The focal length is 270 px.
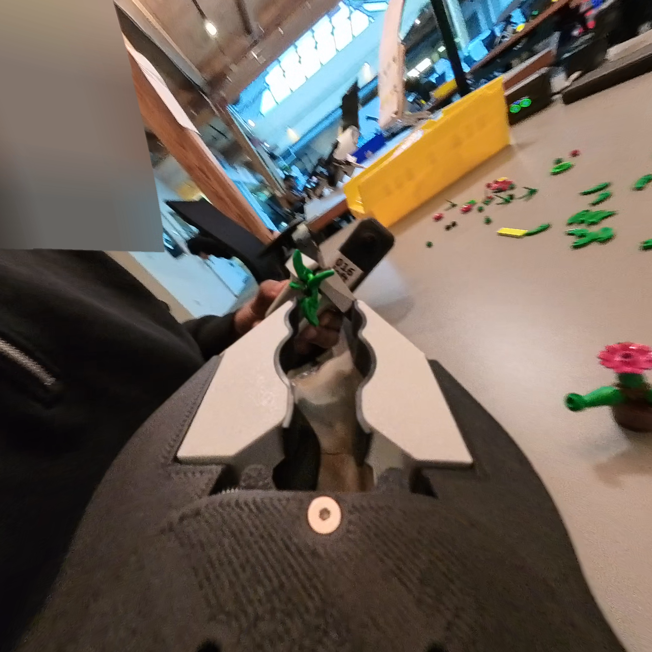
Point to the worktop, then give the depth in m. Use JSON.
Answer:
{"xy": [493, 318], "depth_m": 0.204}

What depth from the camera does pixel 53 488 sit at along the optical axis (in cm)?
14.0

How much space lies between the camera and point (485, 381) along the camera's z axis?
0.169 m

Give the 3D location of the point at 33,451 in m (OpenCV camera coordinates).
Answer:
(-0.153, 0.066, 0.143)

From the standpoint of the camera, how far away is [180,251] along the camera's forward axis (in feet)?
15.660

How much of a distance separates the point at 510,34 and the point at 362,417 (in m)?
3.441

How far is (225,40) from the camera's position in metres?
4.637

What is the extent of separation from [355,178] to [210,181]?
1.489 metres

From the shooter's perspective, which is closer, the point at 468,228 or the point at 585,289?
the point at 585,289

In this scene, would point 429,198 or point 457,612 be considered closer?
point 457,612

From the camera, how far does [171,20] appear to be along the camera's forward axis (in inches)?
143.66

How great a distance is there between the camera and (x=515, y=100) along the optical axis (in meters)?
0.558

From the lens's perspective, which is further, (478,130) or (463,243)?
(478,130)

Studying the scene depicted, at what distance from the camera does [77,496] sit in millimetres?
145

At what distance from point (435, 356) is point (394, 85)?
1.429m

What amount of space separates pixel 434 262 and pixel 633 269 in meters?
0.172

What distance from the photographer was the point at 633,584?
0.086 meters

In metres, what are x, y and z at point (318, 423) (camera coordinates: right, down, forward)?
(-0.007, 0.088, 0.248)
